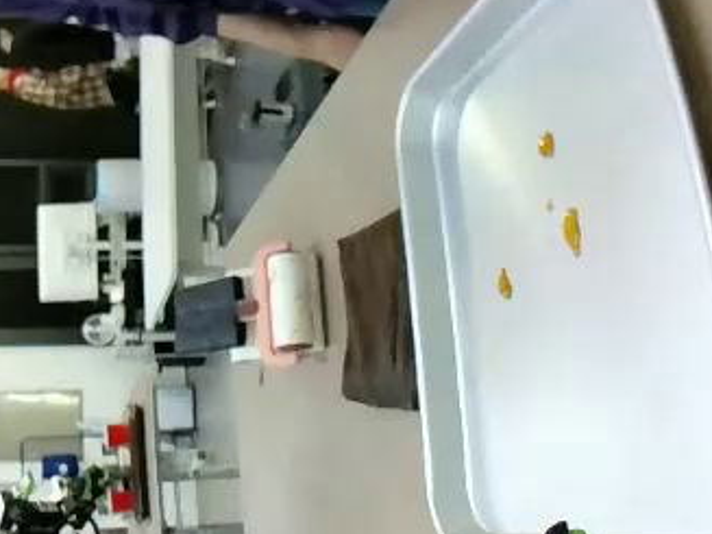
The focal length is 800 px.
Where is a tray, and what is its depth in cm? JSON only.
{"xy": [582, 399], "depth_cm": 43.7}
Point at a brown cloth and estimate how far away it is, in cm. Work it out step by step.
Pixel: (377, 367)
Edges: (375, 224), (380, 407)
Size in the image = sqrt((380 - 375)**2 + (407 - 224)**2) = 183 px
Physical size ~ 16.5 cm
Depth = focal length * physical size / size in the image = 800 * 16.5 / 183 = 72.1 cm
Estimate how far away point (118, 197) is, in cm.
570.4
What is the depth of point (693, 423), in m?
0.349
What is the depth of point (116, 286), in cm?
567.5
